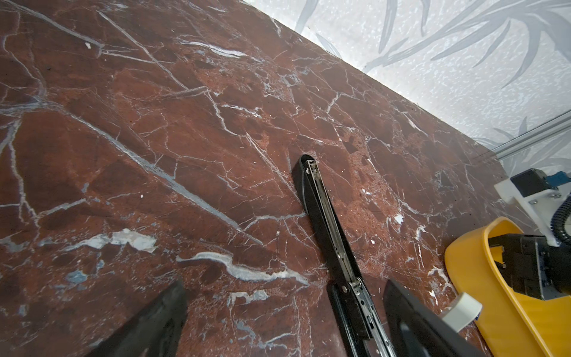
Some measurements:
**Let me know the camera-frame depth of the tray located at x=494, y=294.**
24.8 cm

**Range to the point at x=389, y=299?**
8.9 cm

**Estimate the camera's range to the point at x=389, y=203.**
32.1 cm

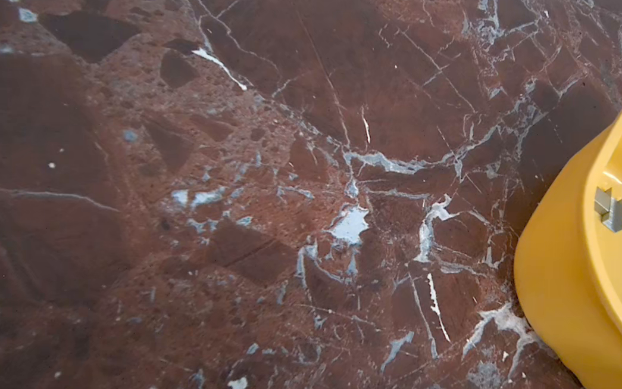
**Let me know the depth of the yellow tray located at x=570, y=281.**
15.0 cm

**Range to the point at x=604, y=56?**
30.2 cm

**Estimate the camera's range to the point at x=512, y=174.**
22.7 cm

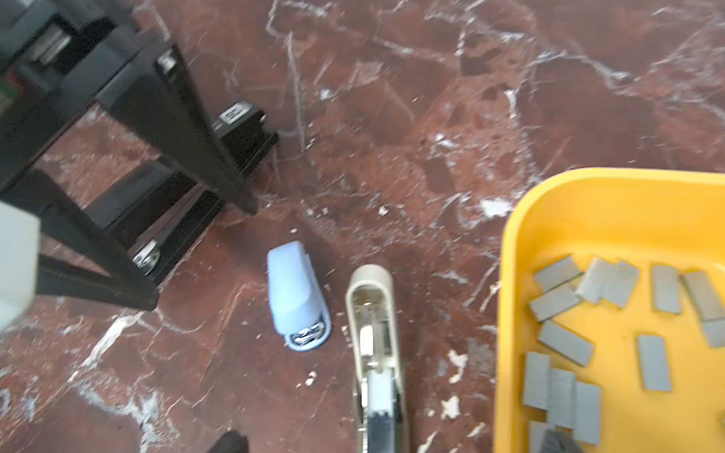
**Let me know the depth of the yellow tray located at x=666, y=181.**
22.1 cm

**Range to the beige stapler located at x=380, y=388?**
24.4 cm

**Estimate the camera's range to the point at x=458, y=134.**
33.7 cm

